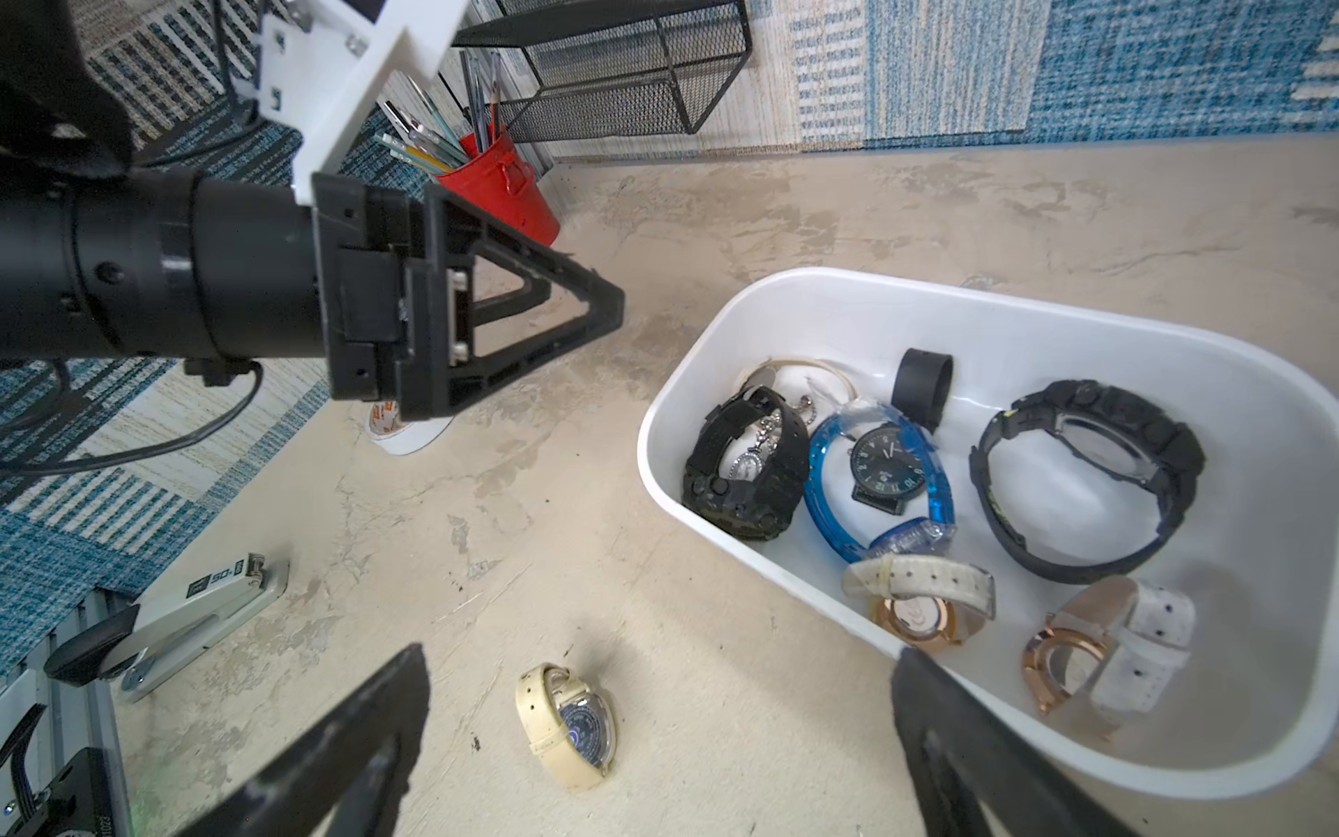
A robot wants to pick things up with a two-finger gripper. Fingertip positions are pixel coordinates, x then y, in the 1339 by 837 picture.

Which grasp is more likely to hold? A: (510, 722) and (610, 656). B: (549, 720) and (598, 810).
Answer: A

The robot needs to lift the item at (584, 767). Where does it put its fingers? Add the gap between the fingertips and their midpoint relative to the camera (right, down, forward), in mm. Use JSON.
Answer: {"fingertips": [[559, 823], [576, 640]], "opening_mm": 72, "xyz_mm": [-46, 142, 232]}

